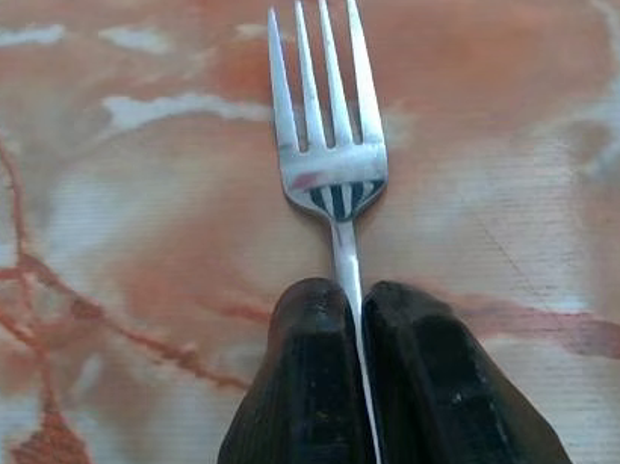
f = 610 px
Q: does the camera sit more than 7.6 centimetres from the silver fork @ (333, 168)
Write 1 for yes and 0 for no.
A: 1
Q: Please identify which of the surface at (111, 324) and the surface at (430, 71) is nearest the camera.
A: The surface at (111, 324).
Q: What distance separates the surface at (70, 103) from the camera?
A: 15.7 centimetres.
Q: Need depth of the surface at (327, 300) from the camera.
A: 10.2 centimetres.
